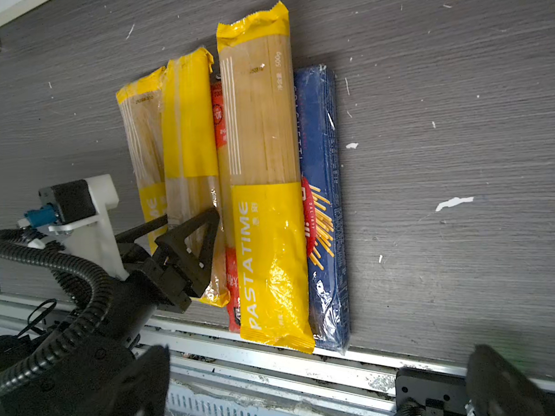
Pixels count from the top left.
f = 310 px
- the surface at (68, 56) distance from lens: 52.0 cm.
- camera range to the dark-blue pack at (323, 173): 30.3 cm.
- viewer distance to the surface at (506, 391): 7.2 cm.
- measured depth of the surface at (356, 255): 33.3 cm.
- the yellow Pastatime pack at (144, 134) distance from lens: 42.2 cm.
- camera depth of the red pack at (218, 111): 36.0 cm.
